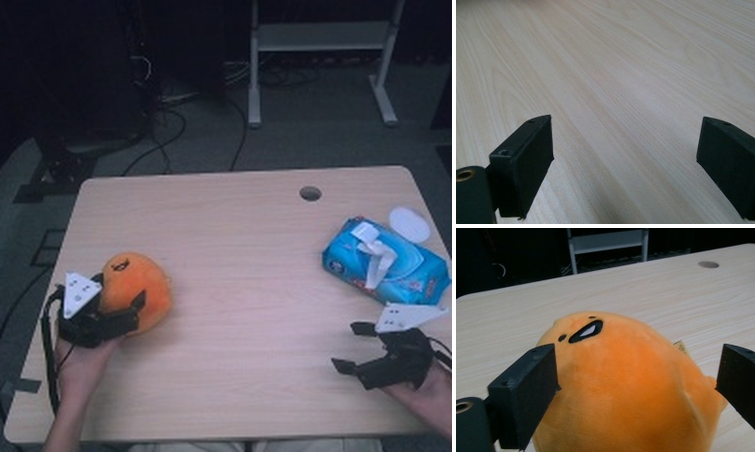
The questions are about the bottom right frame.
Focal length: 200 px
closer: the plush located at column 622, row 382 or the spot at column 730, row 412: plush located at column 622, row 382
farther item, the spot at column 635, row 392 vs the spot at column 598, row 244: spot at column 598, row 244
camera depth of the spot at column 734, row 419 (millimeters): 184
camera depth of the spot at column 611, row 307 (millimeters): 351
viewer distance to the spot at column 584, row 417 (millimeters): 91
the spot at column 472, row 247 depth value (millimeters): 1267
